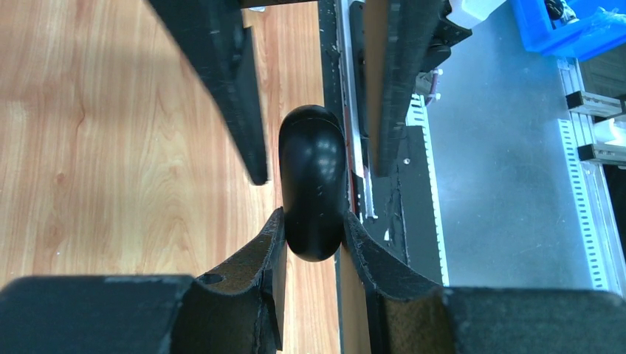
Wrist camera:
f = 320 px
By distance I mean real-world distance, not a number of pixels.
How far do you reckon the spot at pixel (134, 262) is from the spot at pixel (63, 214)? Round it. 7 centimeters.
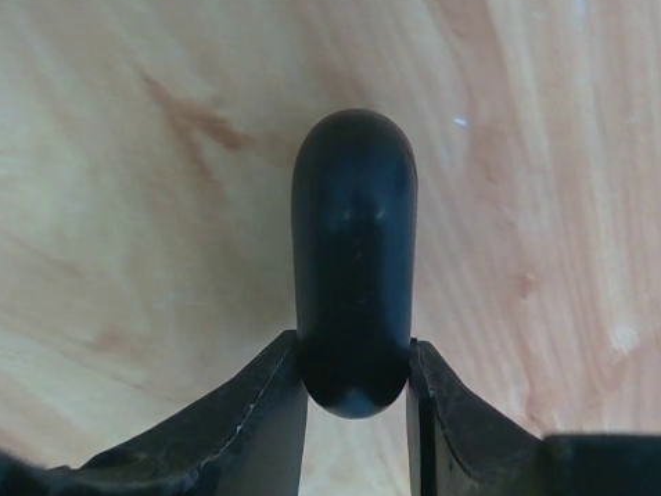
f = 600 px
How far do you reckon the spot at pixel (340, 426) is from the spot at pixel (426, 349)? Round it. 6 centimeters.
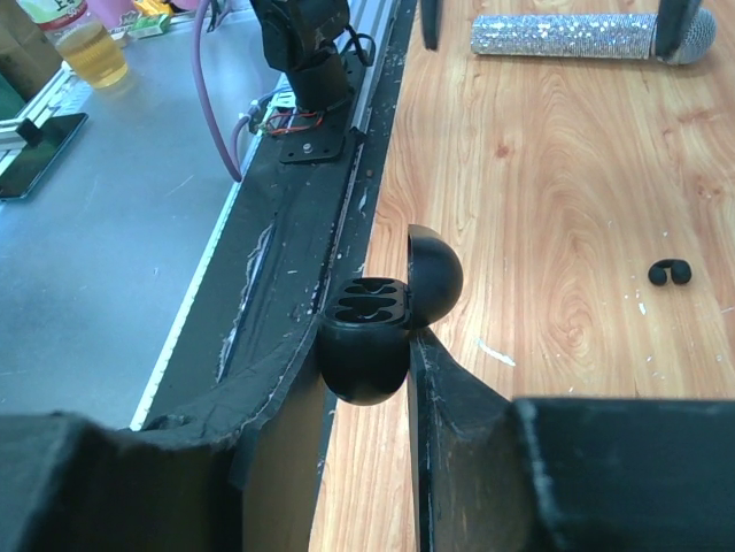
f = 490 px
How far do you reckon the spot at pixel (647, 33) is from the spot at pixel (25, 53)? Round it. 301 centimeters.
